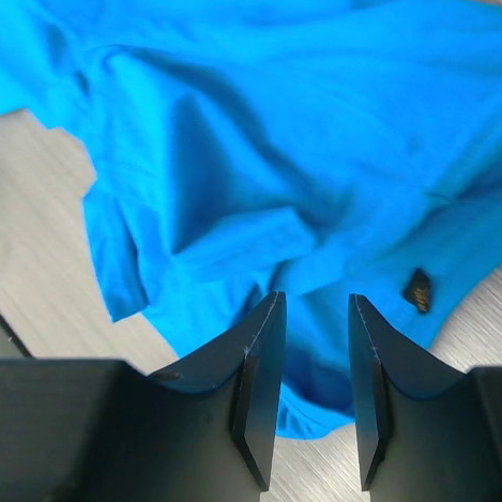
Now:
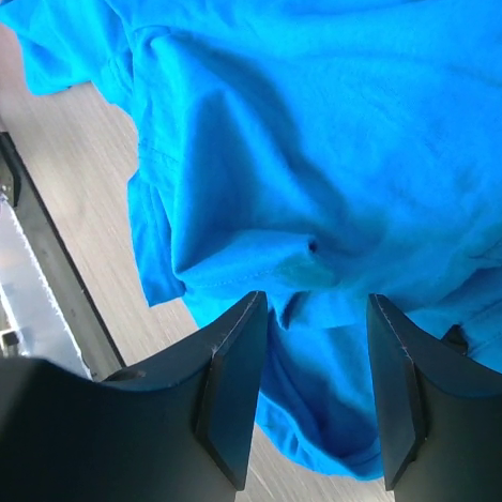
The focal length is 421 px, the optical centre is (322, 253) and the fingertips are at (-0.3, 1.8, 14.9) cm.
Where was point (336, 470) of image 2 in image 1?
[322, 432]
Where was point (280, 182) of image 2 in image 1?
[254, 169]
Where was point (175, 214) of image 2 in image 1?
[157, 210]
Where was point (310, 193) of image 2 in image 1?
[282, 175]
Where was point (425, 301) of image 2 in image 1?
[394, 245]
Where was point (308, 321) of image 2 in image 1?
[290, 289]
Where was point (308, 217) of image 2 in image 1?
[282, 196]
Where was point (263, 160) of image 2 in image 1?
[236, 152]
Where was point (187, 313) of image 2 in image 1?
[149, 328]
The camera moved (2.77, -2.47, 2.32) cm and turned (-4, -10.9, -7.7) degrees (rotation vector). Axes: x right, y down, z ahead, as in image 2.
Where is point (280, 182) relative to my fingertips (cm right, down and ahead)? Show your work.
Match in image 1: (254, 169)
Lens distortion: small
With the camera's turn undone = (254, 169) rotated by (4, 10.9, 7.7) degrees = (348, 136)
Disparity in x = 348 - 280 = 68 px
Pixels from centre = 348 - 322 = 26 px
Depth = (focal length * move right - pixels from centre * move ahead) / disparity = (421 * 2.77 - 26 * 2.32) / 68 = (1166.17 - 60.32) / 68 = 1105.85 / 68 = 16.3 cm
Right of the camera = (x - centre x) * depth / focal length = (280 - 322) * 16.3 / 421 = -1.6 cm
Down from the camera = (y - centre y) * depth / focal length = (182 - 253) * 16.3 / 421 = -2.7 cm
From the fingertips = (right, down, depth) - fingertips = (-1.6, -2.7, 16.3) - (-0.3, 1.8, 14.9) = (-1.3, -4.5, 1.4) cm
Between the fingers? no
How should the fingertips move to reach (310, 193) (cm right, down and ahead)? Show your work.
Match in image 1: (282, 175)
Lens distortion: small
With the camera's turn undone = (282, 175) rotated by (4, 10.9, 7.7) degrees = (375, 145)
Disparity in x = 375 - 310 = 65 px
Pixels from centre = 375 - 322 = 53 px
Depth = (focal length * move right - pixels from centre * move ahead) / disparity = (421 * 2.77 - 53 * 2.32) / 65 = (1166.17 - 122.96) / 65 = 1043.21 / 65 = 16.0 cm
Right of the camera = (x - centre x) * depth / focal length = (310 - 322) * 16.0 / 421 = -0.5 cm
Down from the camera = (y - centre y) * depth / focal length = (193 - 253) * 16.0 / 421 = -2.3 cm
From the fingertips = (right, down, depth) - fingertips = (-0.5, -2.3, 16.0) - (-0.3, 1.8, 14.9) = (-0.2, -4.1, 1.1) cm
Between the fingers? no
